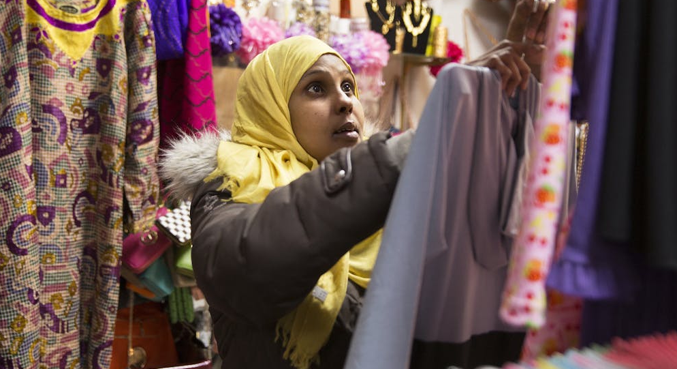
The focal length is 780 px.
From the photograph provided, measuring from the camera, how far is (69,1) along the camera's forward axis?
247 centimetres

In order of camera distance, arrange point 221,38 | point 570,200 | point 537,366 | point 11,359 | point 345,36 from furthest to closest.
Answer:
1. point 345,36
2. point 221,38
3. point 11,359
4. point 570,200
5. point 537,366

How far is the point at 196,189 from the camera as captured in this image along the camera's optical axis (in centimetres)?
147

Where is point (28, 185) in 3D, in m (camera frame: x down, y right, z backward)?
(0.00, -0.94, -2.36)

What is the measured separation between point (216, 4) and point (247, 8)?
237 mm

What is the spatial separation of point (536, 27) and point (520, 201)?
8.6 inches

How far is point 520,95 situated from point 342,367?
566 millimetres

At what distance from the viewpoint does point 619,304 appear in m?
0.91

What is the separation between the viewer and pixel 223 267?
111 centimetres

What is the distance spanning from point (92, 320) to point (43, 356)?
0.20m

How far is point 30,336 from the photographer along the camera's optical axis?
94.0 inches

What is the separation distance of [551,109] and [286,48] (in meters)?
0.91

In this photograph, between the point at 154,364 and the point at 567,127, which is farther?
the point at 154,364

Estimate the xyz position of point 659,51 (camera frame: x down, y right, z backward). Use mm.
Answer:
(-125, 303, -740)

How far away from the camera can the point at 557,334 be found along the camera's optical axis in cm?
95

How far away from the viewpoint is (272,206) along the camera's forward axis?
1.07m

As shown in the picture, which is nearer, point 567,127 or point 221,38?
point 567,127

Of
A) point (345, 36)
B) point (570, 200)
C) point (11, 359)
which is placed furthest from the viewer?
point (345, 36)

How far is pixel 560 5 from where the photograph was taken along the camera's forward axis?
81 cm

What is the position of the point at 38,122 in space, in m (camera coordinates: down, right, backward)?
(-0.19, -0.94, -2.42)

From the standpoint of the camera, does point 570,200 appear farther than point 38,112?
No

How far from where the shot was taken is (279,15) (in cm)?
314

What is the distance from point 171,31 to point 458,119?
1.91 metres
